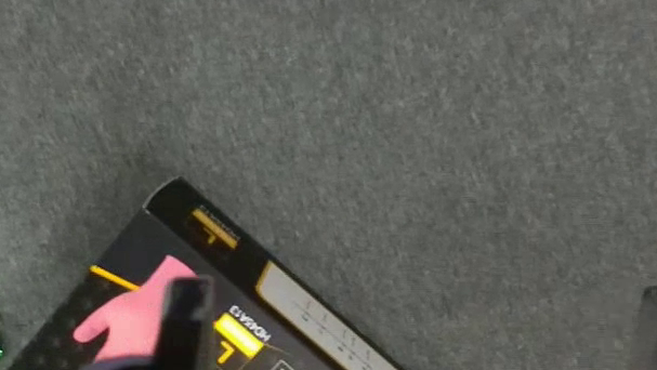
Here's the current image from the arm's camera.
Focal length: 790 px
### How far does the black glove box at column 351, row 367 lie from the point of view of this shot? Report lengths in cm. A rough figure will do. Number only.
36

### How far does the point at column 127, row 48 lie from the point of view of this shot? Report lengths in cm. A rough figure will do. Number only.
38

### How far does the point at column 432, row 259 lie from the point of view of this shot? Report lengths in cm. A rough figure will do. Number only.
39

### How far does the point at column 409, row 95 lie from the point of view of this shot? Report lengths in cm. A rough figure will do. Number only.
37

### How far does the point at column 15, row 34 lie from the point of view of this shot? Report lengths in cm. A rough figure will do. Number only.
38

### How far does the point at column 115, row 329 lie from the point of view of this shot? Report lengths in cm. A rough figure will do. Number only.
35

